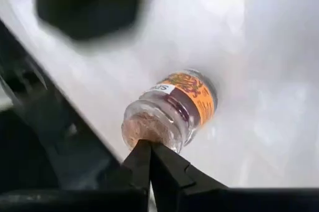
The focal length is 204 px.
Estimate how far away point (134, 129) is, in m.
0.118
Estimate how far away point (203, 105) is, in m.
0.133
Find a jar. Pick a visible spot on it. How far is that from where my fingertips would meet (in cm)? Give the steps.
Where the fingertips would meet: at (152, 146), depth ≈ 10.9 cm
Jar: at (172, 111), depth ≈ 11.8 cm
Forward = object depth − fingertip depth = 11.8 − 10.9 = 0.9 cm
Right of the fingertips ≈ 1.2 cm
Down from the fingertips ≈ -1.9 cm
Distance = √(forward² + right² + down²) = √(0.9² + 1.2² + (-1.9)²) = 2.4 cm
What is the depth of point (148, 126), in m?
0.113
